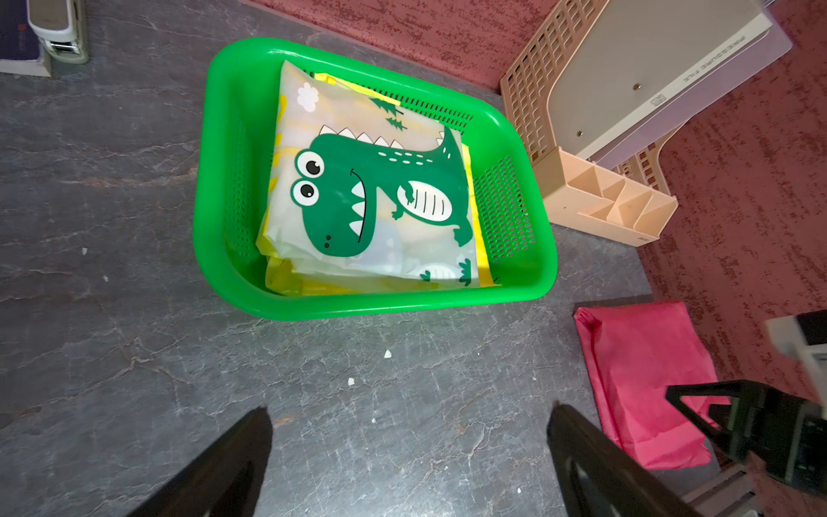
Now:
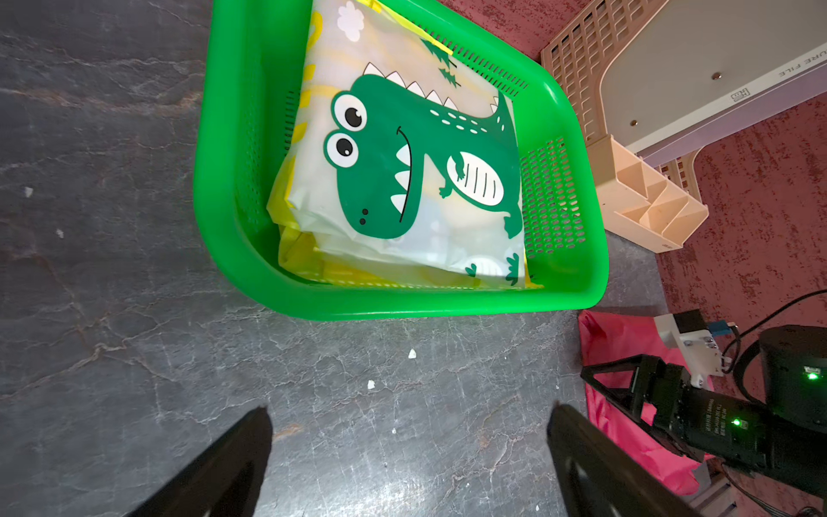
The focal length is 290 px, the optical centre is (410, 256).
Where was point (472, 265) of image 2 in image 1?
[426, 272]
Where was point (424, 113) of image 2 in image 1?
[373, 155]
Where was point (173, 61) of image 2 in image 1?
[182, 142]
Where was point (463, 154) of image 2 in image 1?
[411, 182]
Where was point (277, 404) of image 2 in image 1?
[271, 400]
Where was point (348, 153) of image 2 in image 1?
[310, 194]
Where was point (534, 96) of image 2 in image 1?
[481, 124]
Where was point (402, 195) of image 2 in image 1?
[359, 221]
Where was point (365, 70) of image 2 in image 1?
[320, 131]
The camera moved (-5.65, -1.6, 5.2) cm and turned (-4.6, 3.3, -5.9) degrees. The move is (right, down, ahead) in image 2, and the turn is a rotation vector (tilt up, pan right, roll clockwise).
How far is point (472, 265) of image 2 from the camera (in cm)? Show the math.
Match in image 1: (426, 272)
Lens distortion: small
Corrected for the turn = (426, 272) rotated by (4.6, -3.3, 5.9) degrees = (409, 249)
Shift in x = 409 − 472 = -63 px
Pixels from centre = 409 − 410 = -1 px
Depth = (focal length × move right − pixels from centre × move ahead) / shift = (290 × (-5.65) − (-1) × 5.2) / (-63) = (-1638.5 − (-5.2)) / (-63) = -1633.3 / (-63) = 25.9 cm
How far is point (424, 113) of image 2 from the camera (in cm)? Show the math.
Match in image 1: (373, 155)
Lens distortion: small, but non-square pixels can throw off triangulation
Estimated depth ≈ 24.3 cm
